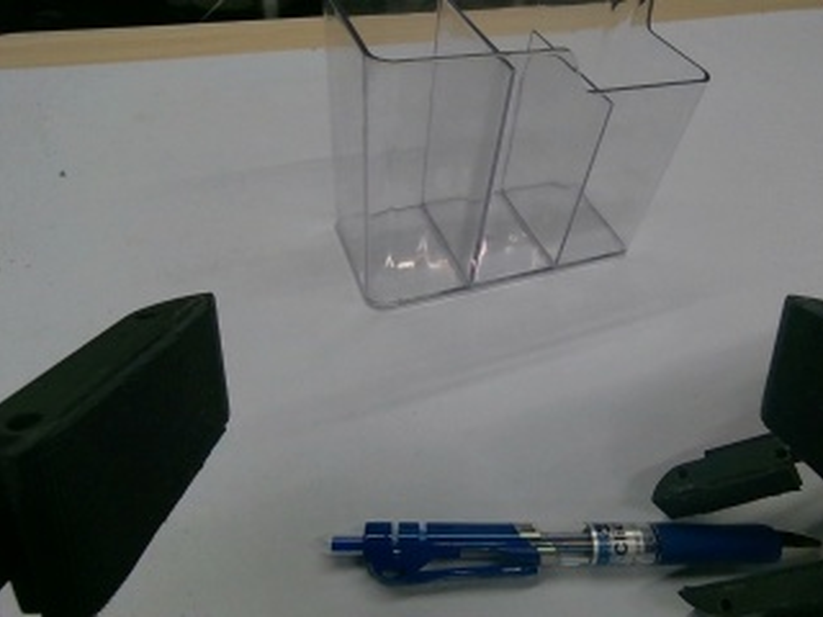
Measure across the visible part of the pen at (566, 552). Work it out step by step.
True span ~ 13.6 cm
Edge pixels: (333, 552), (783, 552)
Span in pixels = 783 - 333 = 450 px
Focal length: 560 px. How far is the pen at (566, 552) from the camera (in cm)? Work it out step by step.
Depth = focal length * true span / span in pixels = 560 * 13.6 / 450 = 16.9 cm
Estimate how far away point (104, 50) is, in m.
0.368
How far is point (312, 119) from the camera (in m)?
0.307
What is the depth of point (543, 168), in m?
0.198
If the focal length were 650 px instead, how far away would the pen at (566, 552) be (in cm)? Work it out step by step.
Depth = focal length * true span / span in pixels = 650 * 13.6 / 450 = 19.6 cm
